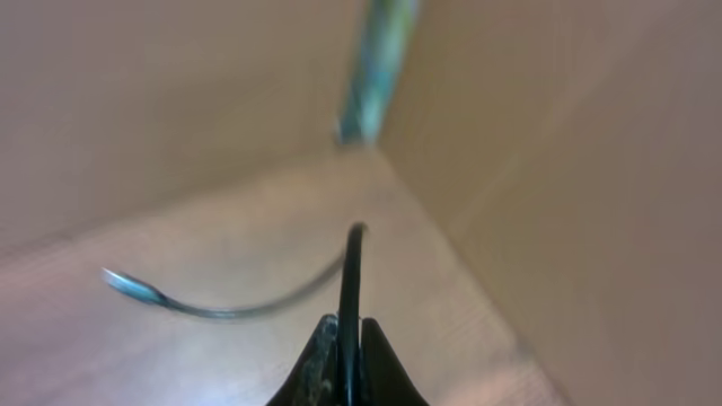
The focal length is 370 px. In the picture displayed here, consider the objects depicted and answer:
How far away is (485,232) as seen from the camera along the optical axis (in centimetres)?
45.9

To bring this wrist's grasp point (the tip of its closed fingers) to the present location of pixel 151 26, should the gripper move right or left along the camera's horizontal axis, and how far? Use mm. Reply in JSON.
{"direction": "left", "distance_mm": 169}

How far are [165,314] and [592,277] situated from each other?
45.9cm

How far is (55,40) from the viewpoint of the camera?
27.1 cm

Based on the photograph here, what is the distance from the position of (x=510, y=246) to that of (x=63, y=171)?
1.586 feet

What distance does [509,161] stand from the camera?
38.6 cm

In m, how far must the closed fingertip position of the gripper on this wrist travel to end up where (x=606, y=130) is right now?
0.295

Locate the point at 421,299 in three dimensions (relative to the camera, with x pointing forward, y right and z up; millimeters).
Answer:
(490, 85, -131)

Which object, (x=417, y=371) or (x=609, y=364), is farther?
(x=417, y=371)

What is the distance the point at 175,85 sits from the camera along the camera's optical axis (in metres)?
0.349

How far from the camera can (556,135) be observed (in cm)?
33.0

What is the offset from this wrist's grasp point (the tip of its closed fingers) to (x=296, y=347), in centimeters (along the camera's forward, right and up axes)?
(33.4, -7.2, -13.7)

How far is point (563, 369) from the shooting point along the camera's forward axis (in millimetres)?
422

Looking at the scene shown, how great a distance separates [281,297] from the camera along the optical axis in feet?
1.504

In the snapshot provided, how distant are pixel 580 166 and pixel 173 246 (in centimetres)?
46.7

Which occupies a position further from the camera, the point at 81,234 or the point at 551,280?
the point at 81,234

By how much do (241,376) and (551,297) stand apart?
352mm

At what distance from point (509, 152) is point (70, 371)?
1.679 ft

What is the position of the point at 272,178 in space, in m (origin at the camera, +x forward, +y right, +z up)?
(0.548, -0.127, 0.034)

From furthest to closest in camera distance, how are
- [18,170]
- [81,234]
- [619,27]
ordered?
[81,234], [18,170], [619,27]

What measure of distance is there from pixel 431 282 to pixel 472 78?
0.270 m

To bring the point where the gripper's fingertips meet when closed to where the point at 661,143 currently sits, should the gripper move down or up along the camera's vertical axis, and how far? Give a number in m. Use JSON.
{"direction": "up", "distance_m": 0.076}

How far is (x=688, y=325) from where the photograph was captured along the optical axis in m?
0.288

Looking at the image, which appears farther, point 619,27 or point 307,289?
point 307,289

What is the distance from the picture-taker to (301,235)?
1.676ft

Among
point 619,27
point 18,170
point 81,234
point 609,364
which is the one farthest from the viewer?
point 81,234

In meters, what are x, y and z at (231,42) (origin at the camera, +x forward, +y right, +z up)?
(0.343, -0.119, 0.150)
